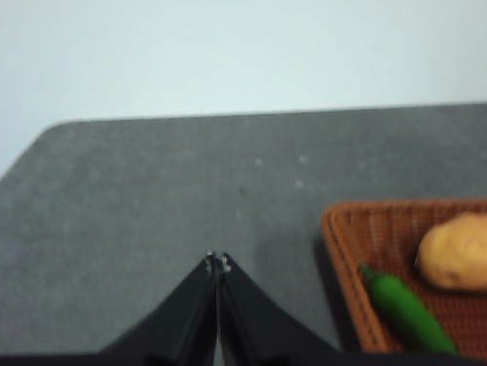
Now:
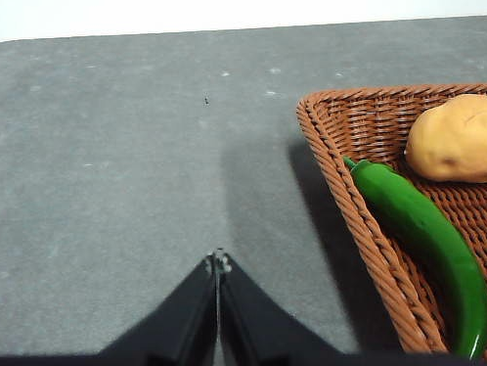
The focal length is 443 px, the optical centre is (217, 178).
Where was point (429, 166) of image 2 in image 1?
[436, 278]
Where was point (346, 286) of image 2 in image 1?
out of view
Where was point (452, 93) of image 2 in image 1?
[458, 208]
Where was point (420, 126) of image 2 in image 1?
[428, 243]
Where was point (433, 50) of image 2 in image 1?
[451, 141]
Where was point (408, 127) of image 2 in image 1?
[418, 239]
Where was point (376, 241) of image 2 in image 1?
hidden
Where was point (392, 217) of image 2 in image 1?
[400, 328]
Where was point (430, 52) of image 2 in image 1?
[448, 143]
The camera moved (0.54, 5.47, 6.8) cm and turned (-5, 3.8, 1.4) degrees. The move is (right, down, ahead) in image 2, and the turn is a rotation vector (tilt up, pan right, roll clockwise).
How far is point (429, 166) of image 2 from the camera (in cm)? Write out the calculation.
In image 1: (436, 278)
Lens distortion: small
Without the rotation = (436, 278) rotated by (5, -3.8, -1.4) degrees = (399, 231)
Shift in y = 231 - 166 = 65 px
Pixels from centre = 231 - 178 = 53 px
Depth = (focal length · move down - pixels from centre · move ahead) / shift = (443 · 5.47 - 53 · 6.8) / 65 = (2423.21 - 360.4) / 65 = 2062.81 / 65 = 31.7 cm
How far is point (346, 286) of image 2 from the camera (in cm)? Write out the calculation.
In image 1: out of view, so can't triangulate
Estimated depth ≈ 27.5 cm
